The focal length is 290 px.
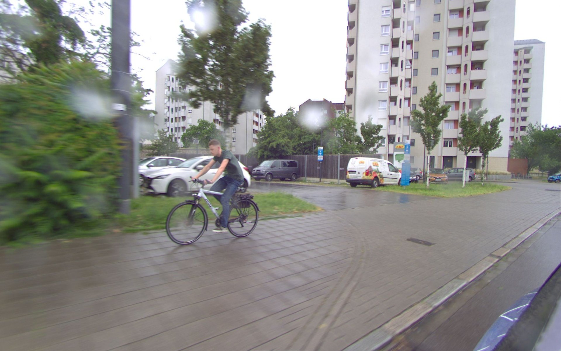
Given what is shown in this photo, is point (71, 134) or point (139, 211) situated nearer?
point (71, 134)

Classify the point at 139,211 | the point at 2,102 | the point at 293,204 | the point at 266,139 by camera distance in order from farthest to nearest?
1. the point at 266,139
2. the point at 293,204
3. the point at 139,211
4. the point at 2,102

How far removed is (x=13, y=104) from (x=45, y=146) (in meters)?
0.71

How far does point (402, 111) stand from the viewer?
4132 cm

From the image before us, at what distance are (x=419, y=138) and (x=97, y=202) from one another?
47.5m

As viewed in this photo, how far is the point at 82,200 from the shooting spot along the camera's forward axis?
4851 millimetres

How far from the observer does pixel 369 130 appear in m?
26.7

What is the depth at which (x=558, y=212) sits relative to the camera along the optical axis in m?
10.2

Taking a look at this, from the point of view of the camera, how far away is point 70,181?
4.88 metres

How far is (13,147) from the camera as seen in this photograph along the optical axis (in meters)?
4.25

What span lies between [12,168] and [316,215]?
6234mm

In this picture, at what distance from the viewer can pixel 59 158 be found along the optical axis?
4.75 m

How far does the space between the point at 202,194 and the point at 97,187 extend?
201 centimetres

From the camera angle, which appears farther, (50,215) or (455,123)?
(455,123)

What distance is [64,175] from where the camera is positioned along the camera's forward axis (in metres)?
4.55

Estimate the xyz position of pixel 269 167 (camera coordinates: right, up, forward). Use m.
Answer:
(-0.61, 0.36, 25.29)

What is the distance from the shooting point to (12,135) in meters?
4.44

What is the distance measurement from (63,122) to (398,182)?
60.2ft

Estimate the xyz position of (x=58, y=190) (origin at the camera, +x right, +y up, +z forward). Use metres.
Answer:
(-3.26, -0.27, 4.33)

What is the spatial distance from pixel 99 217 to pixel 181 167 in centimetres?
469

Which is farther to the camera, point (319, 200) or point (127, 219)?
point (319, 200)

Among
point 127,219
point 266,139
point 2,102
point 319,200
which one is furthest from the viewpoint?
point 266,139

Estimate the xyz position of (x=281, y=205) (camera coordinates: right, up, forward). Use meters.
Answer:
(0.15, -0.97, 8.83)
